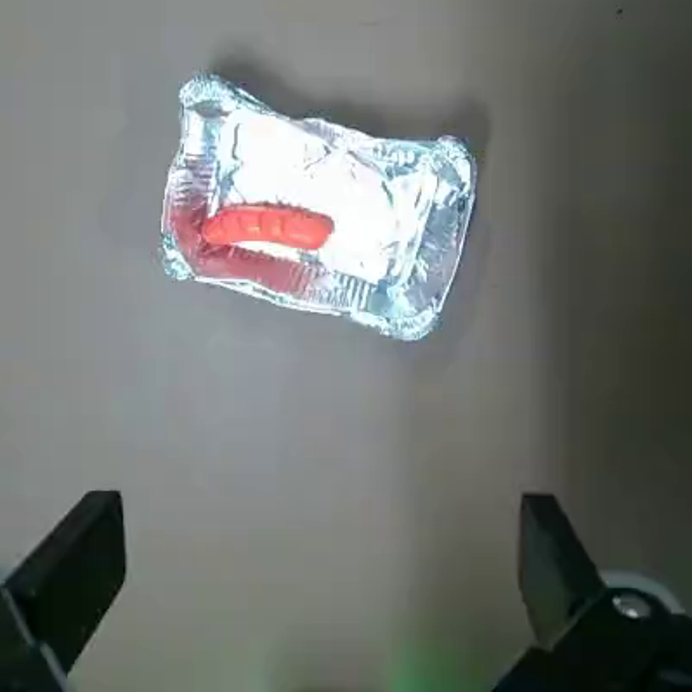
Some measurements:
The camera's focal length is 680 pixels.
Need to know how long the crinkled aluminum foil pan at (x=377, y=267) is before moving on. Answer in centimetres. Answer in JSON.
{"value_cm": 22.7}
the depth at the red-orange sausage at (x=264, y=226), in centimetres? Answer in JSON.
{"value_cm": 53.1}
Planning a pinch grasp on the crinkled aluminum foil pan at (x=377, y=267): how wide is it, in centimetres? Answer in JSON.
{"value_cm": 14.3}
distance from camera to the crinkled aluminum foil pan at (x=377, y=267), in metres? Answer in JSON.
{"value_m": 0.537}
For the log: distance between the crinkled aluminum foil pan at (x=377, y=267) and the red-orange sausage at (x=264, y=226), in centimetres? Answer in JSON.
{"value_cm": 9.5}
